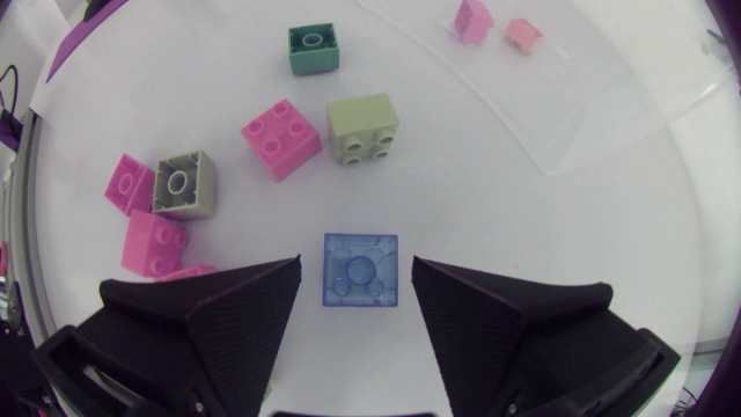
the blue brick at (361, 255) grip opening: 3 cm
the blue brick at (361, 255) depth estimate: 11 cm
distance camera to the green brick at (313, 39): 15 cm
